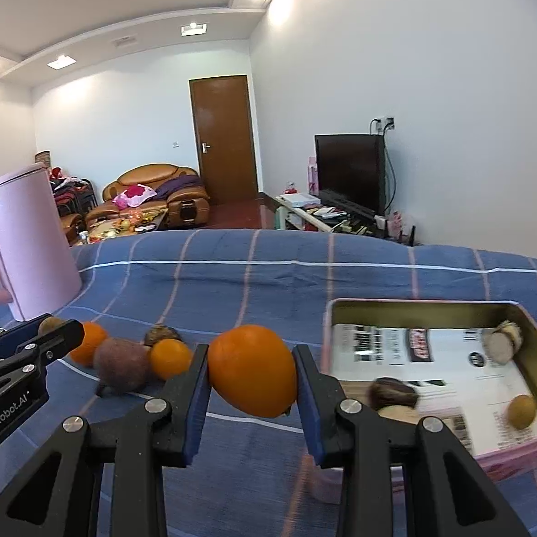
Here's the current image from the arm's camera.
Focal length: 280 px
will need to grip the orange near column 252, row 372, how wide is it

0.034 m

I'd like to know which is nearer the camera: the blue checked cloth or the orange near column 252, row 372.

the orange

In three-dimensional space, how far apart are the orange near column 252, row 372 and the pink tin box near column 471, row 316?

0.234 m

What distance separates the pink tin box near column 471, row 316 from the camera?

0.204 m

